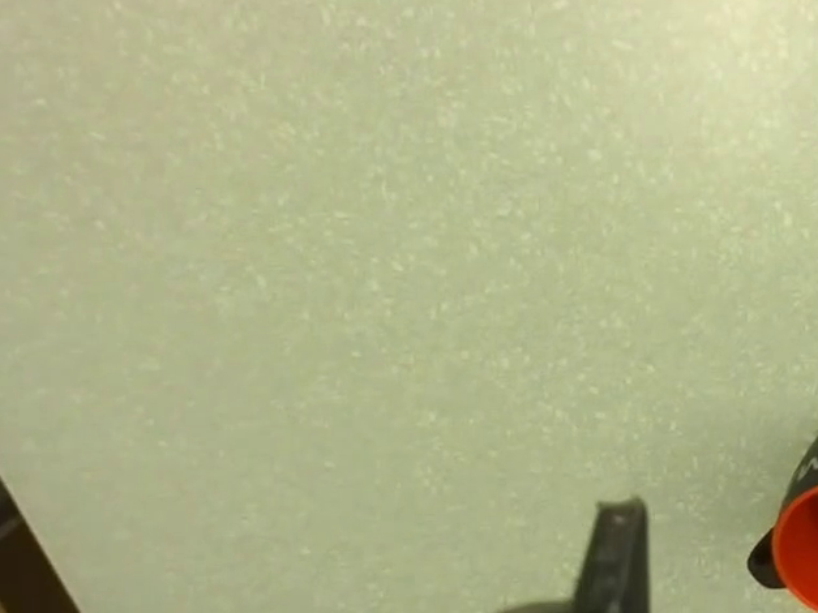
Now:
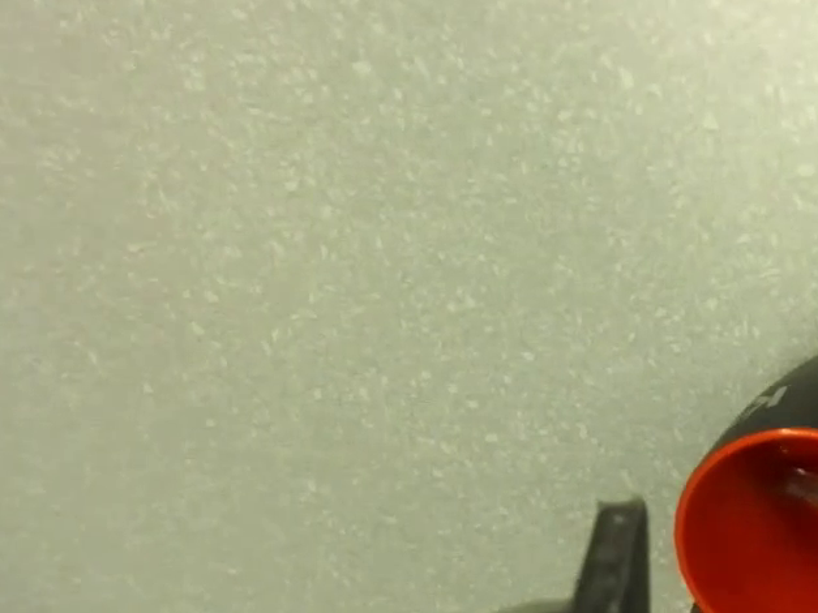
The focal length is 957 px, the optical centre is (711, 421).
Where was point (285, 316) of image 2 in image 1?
[459, 295]
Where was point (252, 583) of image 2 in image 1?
[343, 475]
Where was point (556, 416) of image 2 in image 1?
[656, 411]
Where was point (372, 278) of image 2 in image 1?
[545, 288]
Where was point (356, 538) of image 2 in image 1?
[456, 460]
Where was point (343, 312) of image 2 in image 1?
[511, 305]
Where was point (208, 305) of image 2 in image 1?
[391, 271]
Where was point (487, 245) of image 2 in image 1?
[646, 291]
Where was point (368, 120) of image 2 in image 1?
[585, 188]
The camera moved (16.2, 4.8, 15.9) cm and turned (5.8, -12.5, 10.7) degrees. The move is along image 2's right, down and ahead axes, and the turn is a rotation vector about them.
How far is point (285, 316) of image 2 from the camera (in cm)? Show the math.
In image 1: (459, 295)
Lens distortion: small
Corrected for the turn = (459, 295) rotated by (-5.8, 12.5, -10.7) degrees = (664, 423)
Parallax in x = 664 − 285 = 379 px
Pixels from centre = 664 − 711 = -47 px
Depth = (focal length × move right − pixels from centre × move ahead) / parallax = (957 × 16.2 − (-47) × 15.9) / 379 = (15503.4 − (-747.3)) / 379 = 16250.7 / 379 = 42.9 cm
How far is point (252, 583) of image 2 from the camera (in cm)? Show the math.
In image 1: (343, 475)
Lens distortion: small
Corrected for the turn = (343, 475) rotated by (-5.8, 12.5, -10.7) degrees = (587, 613)
Parallax in x = 587 − 252 = 335 px
Pixels from centre = 587 − 711 = -124 px
Depth = (focal length × move right − pixels from centre × move ahead) / parallax = (957 × 16.2 − (-124) × 15.9) / 335 = (15503.4 − (-1971.6)) / 335 = 17475 / 335 = 52.2 cm
